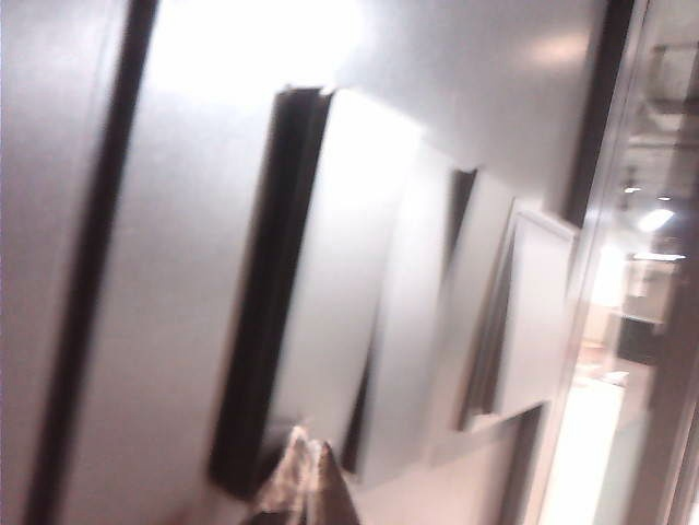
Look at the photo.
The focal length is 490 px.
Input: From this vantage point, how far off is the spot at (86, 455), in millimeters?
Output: 76 millimeters
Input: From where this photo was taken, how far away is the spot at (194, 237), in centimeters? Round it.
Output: 8 centimeters
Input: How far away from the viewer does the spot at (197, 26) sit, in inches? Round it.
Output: 3 inches
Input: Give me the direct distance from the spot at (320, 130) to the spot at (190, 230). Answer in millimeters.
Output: 30 millimeters
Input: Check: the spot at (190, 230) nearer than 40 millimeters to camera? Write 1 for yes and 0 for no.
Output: 0
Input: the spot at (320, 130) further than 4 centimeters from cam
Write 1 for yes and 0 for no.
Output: 1
